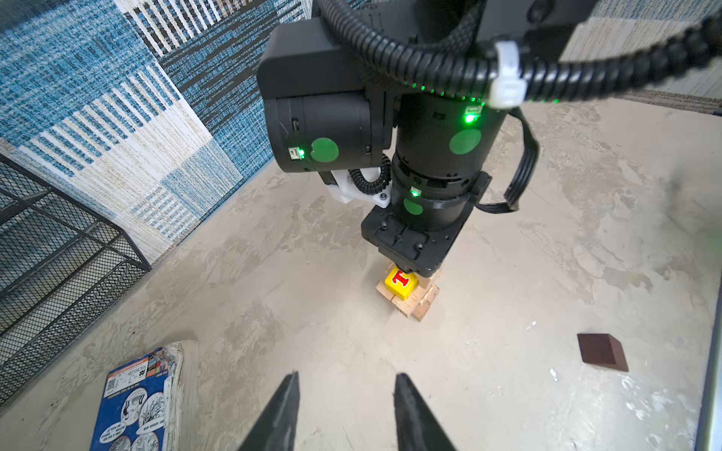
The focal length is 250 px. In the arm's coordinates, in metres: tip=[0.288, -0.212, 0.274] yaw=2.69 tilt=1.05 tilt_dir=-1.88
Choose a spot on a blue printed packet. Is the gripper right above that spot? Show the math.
Blue printed packet: at (136, 402)
Going straight down, the gripper lands at: (396, 382)
Offset right in the image ≈ -0.341 m
Offset up in the image ≈ -0.016 m
Image right, in the arm's axes = (cos(yaw), sin(yaw)) = (cos(2.69), sin(2.69)) = (-0.900, 0.436)
Image up, in the arm's axes = (-sin(yaw), cos(yaw)) = (-0.436, -0.900)
Move = offset right * image right + offset up * image up = -0.341 * (-0.900, 0.436) + (-0.016) * (-0.436, -0.900) = (0.314, -0.134) m
New position = tip + move = (0.288, -0.212) + (0.314, -0.134) = (0.602, -0.346) m
Distance to move = sqrt(0.314^2 + (-0.134)^2) = 0.341 m
Lined up (within 0.02 m)? 0.341 >= 0.02, so no
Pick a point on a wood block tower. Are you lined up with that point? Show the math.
Wood block tower: at (409, 301)
Going straight down, the gripper lands at: (396, 382)
Offset right in the image ≈ 0.029 m
Offset up in the image ≈ 0.076 m
Image right, in the arm's axes = (cos(yaw), sin(yaw)) = (cos(2.69), sin(2.69)) = (-0.900, 0.436)
Image up, in the arm's axes = (-sin(yaw), cos(yaw)) = (-0.436, -0.900)
Move = offset right * image right + offset up * image up = 0.029 * (-0.900, 0.436) + 0.076 * (-0.436, -0.900) = (-0.059, -0.056) m
New position = tip + move = (0.288, -0.212) + (-0.059, -0.056) = (0.229, -0.268) m
Distance to move = sqrt((-0.059)^2 + (-0.056)^2) = 0.081 m
Lined up (within 0.02 m)? 0.081 >= 0.02, so no
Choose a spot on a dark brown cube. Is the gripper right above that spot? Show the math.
Dark brown cube: at (601, 351)
Going straight down, the gripper lands at: (396, 382)
Offset right in the image ≈ 0.227 m
Offset up in the image ≈ 0.023 m
Image right, in the arm's axes = (cos(yaw), sin(yaw)) = (cos(2.69), sin(2.69)) = (-0.900, 0.436)
Image up, in the arm's axes = (-sin(yaw), cos(yaw)) = (-0.436, -0.900)
Move = offset right * image right + offset up * image up = 0.227 * (-0.900, 0.436) + 0.023 * (-0.436, -0.900) = (-0.214, 0.078) m
New position = tip + move = (0.288, -0.212) + (-0.214, 0.078) = (0.074, -0.134) m
Distance to move = sqrt((-0.214)^2 + 0.078^2) = 0.228 m
Lined up (within 0.02 m)? 0.228 >= 0.02, so no
